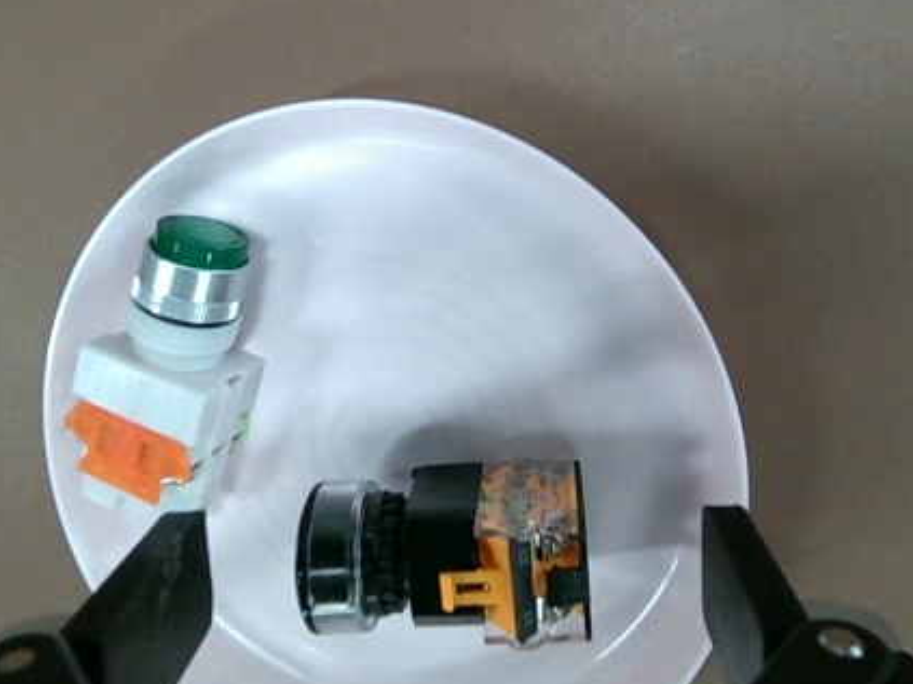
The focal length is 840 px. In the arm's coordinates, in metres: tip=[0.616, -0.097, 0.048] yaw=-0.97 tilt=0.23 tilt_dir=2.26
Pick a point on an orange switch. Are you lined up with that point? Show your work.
Orange switch: at (441, 553)
Where the gripper would land: (515, 420)
Error right in the picture ≈ -0.010 m
Error up in the picture ≈ -0.020 m
Picture right, in the arm's axes = (cos(yaw), sin(yaw)) = (cos(-0.97), sin(-0.97)) = (0.565, -0.825)
Picture up, in the arm's axes = (-sin(yaw), cos(yaw)) = (0.825, 0.565)
Move = error right × picture right + error up × picture up = -0.010 × (0.565, -0.825) + (-0.020) × (0.825, 0.565) = (-0.022, -0.003) m
New position = tip + move = (0.616, -0.097) + (-0.022, -0.003) = (0.594, -0.100) m
Distance to move = √((-0.022)² + (-0.003)²) = 0.022 m
Lined up (within 0.02 m)? 0.022 ≥ 0.02, so no
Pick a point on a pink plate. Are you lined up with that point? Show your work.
Pink plate: at (462, 260)
Where the gripper would land: (515, 420)
Error right in the picture ≈ -0.012 m
Error up in the picture ≈ 0.042 m
Picture right, in the arm's axes = (cos(yaw), sin(yaw)) = (cos(-0.97), sin(-0.97)) = (0.565, -0.825)
Picture up, in the arm's axes = (-sin(yaw), cos(yaw)) = (0.825, 0.565)
Move = error right × picture right + error up × picture up = -0.012 × (0.565, -0.825) + 0.042 × (0.825, 0.565) = (0.028, 0.034) m
New position = tip + move = (0.616, -0.097) + (0.028, 0.034) = (0.644, -0.063) m
Distance to move = √(0.028² + 0.034²) = 0.044 m
Lined up (within 0.02 m)? 0.044 ≥ 0.02, so no
